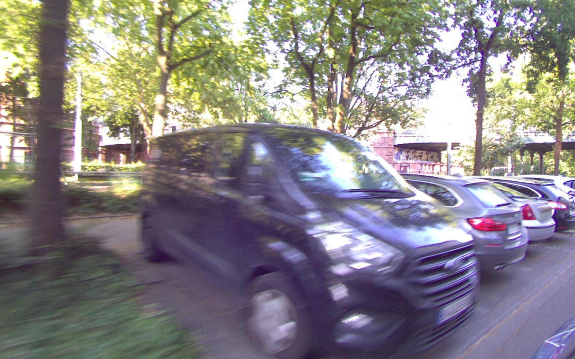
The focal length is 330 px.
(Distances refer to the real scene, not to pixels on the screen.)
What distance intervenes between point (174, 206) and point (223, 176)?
1179mm

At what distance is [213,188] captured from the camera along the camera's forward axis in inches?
133

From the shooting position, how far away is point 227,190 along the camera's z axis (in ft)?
10.4

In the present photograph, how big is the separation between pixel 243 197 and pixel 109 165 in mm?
7977

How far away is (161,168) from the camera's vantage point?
478 cm

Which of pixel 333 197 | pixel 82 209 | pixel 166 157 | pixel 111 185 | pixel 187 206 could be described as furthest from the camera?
pixel 111 185

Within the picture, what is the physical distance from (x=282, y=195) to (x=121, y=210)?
7687 mm

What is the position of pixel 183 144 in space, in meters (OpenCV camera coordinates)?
(-1.35, -0.44, 4.30)

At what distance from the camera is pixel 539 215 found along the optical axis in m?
5.89

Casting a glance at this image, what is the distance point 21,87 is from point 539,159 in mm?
66075

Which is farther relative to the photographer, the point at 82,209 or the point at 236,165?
the point at 82,209

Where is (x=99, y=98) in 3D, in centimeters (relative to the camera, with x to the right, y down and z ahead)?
(-1609, -669, 2825)

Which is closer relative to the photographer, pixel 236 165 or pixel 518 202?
pixel 236 165

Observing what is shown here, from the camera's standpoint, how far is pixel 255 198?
269 centimetres

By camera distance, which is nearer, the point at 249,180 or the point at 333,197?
the point at 333,197

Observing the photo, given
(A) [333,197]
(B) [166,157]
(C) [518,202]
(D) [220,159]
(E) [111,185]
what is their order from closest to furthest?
(A) [333,197] < (D) [220,159] < (B) [166,157] < (C) [518,202] < (E) [111,185]

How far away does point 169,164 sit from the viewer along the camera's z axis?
451cm

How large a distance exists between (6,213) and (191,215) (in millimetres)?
6462

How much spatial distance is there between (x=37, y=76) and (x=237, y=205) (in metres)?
2.57

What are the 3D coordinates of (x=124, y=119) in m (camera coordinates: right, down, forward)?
(-19.07, -6.77, 38.60)

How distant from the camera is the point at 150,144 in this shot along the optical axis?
5.49m

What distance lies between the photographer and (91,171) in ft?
44.4

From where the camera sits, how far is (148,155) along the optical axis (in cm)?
545
